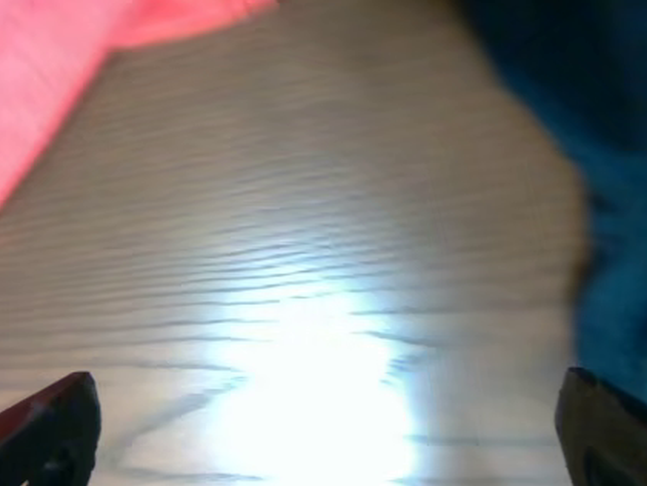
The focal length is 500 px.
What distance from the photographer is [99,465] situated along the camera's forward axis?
273 mm

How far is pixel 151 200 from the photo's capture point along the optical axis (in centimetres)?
23.3

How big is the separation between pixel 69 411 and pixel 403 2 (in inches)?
7.32

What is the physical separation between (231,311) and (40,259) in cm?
10.0

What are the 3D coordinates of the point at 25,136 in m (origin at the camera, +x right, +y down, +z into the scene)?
(-0.141, -0.051, 0.233)

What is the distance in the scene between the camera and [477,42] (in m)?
0.198

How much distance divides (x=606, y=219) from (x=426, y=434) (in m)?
0.129

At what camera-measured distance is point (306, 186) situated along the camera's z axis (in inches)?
8.74

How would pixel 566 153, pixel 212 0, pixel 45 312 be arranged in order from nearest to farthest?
pixel 566 153 < pixel 212 0 < pixel 45 312

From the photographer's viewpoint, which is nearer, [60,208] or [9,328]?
[60,208]

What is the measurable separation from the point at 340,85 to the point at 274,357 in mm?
131

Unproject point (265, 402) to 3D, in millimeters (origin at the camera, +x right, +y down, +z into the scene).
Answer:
(-29, 79, 251)

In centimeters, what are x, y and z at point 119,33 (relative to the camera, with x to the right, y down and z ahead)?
(-9.0, -9.3, 21.6)

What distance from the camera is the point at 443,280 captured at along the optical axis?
0.224 metres

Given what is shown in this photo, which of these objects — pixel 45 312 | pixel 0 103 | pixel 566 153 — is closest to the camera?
pixel 566 153

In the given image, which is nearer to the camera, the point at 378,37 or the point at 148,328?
the point at 378,37

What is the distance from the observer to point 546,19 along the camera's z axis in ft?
0.597

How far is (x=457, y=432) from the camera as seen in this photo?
241 mm

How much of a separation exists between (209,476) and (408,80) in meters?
0.221

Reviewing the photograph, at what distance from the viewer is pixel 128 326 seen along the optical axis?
9.87 inches

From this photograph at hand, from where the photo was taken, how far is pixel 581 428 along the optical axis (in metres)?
0.086

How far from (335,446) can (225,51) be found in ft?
0.637

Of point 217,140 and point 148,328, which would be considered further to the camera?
point 148,328
